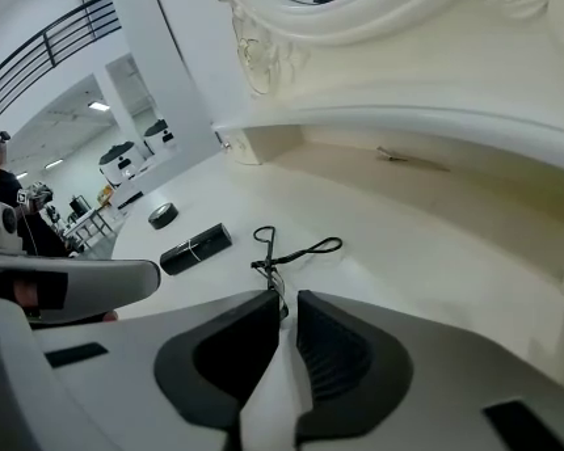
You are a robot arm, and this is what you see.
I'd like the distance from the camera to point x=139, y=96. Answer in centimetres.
roughly 271.8 cm
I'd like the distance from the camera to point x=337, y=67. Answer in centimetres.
roughly 19.3 cm
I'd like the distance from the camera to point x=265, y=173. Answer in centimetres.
roughly 30.1 cm
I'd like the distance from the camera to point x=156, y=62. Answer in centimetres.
roughly 78.1 cm
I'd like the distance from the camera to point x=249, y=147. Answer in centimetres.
roughly 31.8 cm
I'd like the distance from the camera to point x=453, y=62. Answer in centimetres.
roughly 9.4 cm
